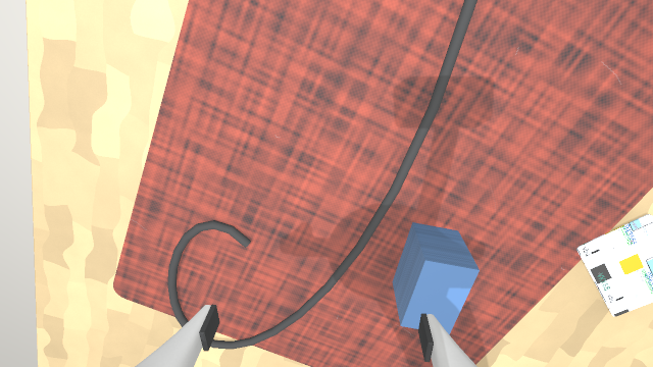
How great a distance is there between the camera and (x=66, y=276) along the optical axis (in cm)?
30.9

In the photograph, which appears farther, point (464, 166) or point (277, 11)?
point (464, 166)

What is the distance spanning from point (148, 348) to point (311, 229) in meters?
0.217

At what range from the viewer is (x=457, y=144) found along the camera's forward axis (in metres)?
0.238

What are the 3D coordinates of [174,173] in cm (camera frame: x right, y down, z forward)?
(-11.2, -0.7, 25.8)

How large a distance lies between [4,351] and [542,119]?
8.024 feet

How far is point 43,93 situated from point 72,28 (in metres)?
0.053

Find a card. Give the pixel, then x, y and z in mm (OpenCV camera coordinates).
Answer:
(622,265), at (231, 64, 272)

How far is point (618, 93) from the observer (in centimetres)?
21.9

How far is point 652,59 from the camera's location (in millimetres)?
210

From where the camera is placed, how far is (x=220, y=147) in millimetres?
247

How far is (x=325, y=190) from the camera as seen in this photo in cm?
25.7

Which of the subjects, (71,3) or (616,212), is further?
(616,212)

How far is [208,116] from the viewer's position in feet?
0.781

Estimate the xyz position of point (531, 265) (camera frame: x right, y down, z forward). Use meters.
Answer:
(0.162, 0.065, 0.277)

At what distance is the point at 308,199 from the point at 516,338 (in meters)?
0.232

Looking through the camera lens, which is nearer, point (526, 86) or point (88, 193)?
point (526, 86)

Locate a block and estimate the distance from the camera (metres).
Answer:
(433,275), 0.228 metres

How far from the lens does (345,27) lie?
211 millimetres
